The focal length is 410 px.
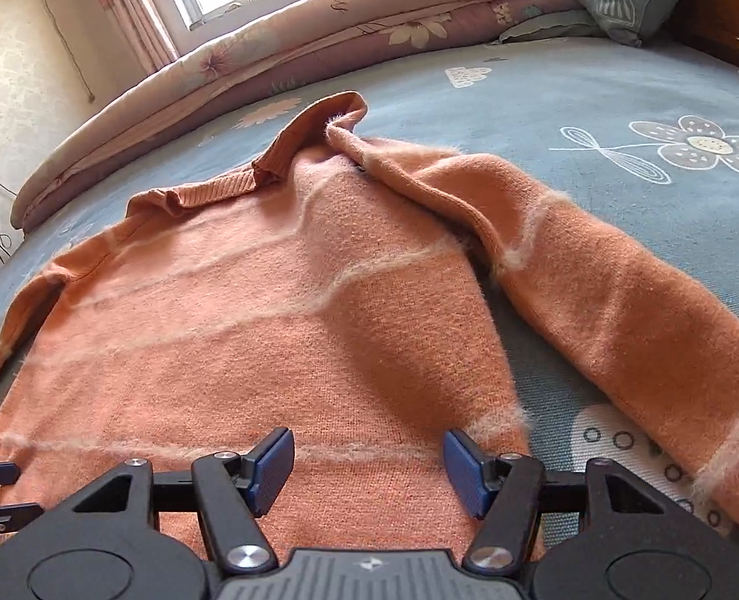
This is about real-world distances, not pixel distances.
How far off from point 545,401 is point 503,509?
0.105 meters

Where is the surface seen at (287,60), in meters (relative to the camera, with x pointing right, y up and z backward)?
(-0.189, 0.568, -0.839)

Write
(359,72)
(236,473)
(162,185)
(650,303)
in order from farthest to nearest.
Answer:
(359,72) → (162,185) → (650,303) → (236,473)

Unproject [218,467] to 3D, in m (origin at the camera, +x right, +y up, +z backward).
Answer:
(-0.036, -0.038, -0.086)

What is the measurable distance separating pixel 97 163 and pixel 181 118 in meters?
0.333

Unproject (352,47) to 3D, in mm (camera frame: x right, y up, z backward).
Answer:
(-39, 577, -811)

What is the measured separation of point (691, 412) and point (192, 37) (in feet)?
9.545

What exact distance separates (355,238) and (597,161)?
0.212m

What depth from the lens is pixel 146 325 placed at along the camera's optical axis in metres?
0.294

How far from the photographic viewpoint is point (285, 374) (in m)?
0.207

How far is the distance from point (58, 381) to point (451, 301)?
335 millimetres

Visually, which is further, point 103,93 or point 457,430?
point 103,93

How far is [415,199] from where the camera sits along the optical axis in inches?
9.08

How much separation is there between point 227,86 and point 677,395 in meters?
1.050

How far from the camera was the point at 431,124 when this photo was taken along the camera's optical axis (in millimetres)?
421

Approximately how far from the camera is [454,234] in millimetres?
210

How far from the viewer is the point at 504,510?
6.7 centimetres

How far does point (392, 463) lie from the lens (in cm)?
15.4

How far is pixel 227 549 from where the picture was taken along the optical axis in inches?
2.11

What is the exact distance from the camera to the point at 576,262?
0.165 m

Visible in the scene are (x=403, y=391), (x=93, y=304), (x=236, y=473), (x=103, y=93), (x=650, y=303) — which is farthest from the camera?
(x=103, y=93)

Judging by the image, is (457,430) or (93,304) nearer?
(457,430)

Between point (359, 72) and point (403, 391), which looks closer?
point (403, 391)
